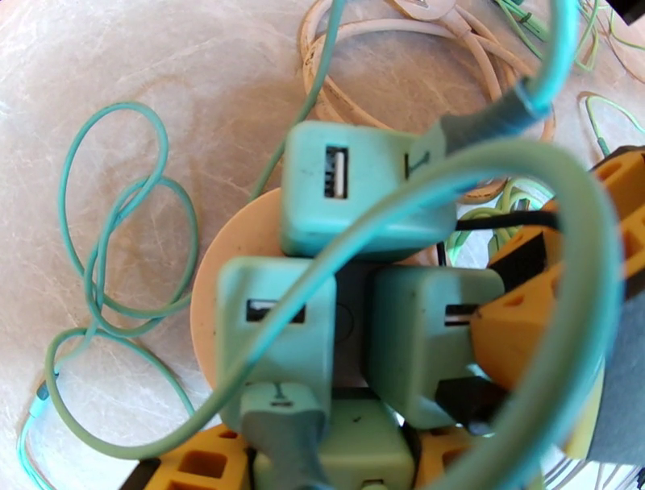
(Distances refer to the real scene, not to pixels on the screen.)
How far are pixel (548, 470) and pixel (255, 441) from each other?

The Euclidean distance from pixel (548, 470) to pixel (255, 441) measures 0.24 meters.

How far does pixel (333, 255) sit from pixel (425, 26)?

Taking depth into account, pixel (425, 26) and pixel (333, 255) are 0.16 meters apart.

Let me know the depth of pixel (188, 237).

Along the camera's viewing axis, pixel (188, 237) is 0.14 meters out.

